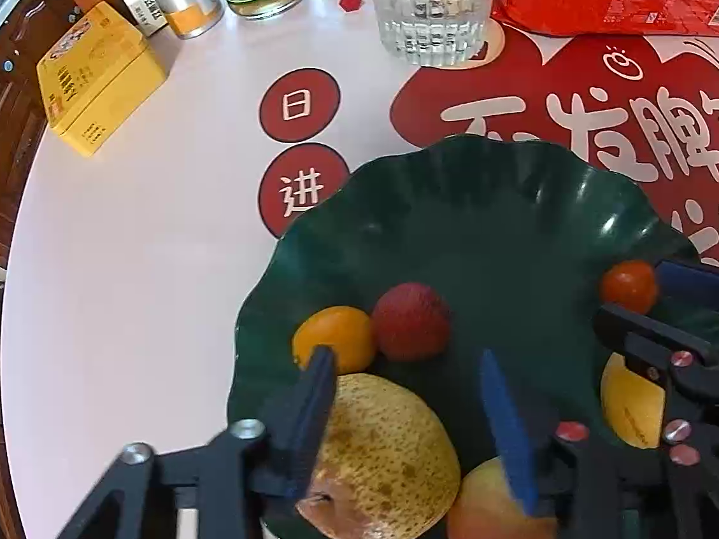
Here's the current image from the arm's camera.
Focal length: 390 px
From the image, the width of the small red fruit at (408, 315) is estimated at 3 cm.
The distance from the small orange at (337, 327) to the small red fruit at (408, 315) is 3 cm.
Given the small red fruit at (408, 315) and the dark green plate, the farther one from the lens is the dark green plate.
